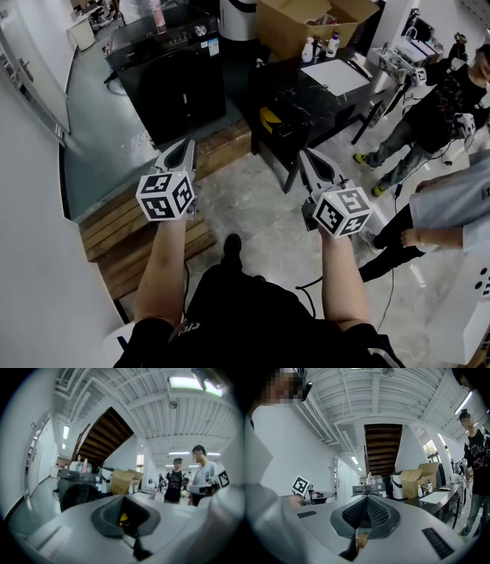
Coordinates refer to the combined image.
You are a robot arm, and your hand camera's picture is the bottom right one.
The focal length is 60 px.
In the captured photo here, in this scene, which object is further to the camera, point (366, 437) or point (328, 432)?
point (366, 437)

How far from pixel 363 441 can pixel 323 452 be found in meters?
1.43

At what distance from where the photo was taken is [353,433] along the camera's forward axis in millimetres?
1860

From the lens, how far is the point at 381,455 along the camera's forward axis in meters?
2.26

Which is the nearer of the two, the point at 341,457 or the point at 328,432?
the point at 328,432

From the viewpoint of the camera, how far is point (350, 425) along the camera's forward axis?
150.3 centimetres

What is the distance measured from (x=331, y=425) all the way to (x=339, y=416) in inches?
13.23

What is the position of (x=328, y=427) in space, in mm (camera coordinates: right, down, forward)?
(-979, -971, 1122)

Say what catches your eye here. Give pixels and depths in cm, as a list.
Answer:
- machine (368,490): 93.8 cm

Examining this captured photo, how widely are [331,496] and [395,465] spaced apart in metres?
2.78

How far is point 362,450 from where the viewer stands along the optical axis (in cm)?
262.3

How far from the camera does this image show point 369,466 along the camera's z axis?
2.50 meters

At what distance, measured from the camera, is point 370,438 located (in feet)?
5.65

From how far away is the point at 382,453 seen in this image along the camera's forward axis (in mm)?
2252

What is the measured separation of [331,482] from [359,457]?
6.949 ft

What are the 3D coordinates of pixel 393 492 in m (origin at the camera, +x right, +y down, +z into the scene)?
(0.850, 0.840, 1.717)

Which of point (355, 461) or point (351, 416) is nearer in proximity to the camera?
point (351, 416)

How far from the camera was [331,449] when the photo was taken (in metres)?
1.96
